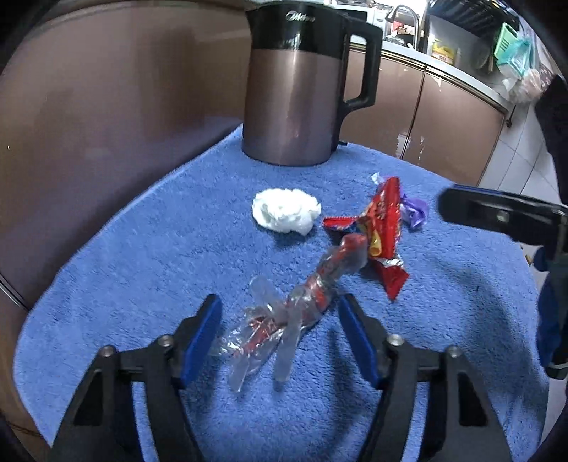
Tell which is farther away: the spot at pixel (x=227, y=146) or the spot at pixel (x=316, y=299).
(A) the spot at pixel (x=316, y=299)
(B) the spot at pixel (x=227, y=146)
B
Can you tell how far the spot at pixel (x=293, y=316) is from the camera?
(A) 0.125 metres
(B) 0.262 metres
A
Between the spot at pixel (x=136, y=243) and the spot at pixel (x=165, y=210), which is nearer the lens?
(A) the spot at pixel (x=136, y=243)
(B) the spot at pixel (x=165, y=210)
A
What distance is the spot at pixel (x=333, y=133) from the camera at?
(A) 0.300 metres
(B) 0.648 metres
A
